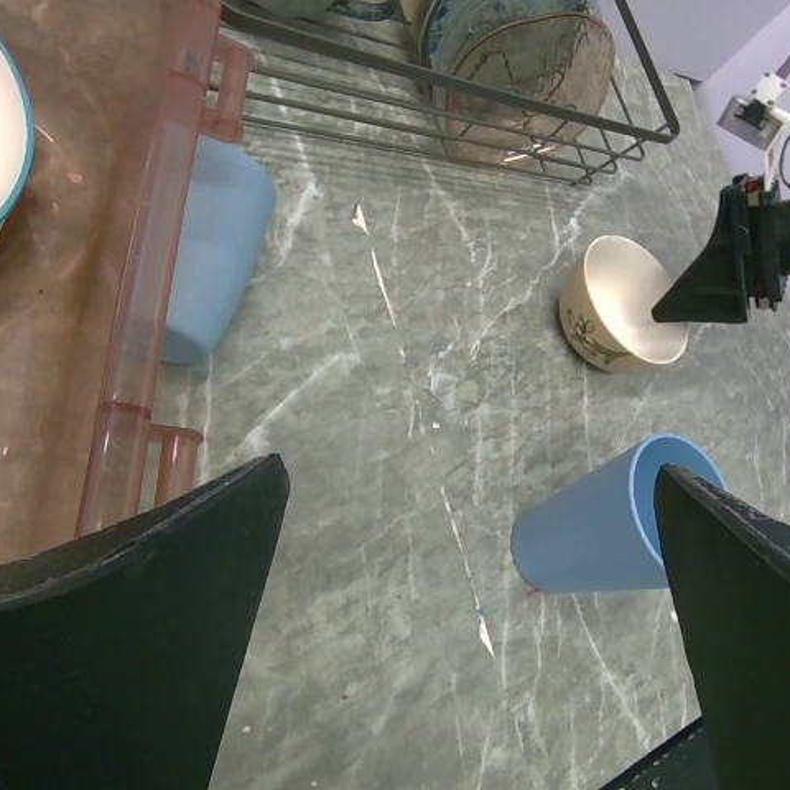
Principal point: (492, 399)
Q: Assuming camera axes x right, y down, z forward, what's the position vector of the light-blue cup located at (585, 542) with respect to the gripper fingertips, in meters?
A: (0.059, 0.065, 0.222)
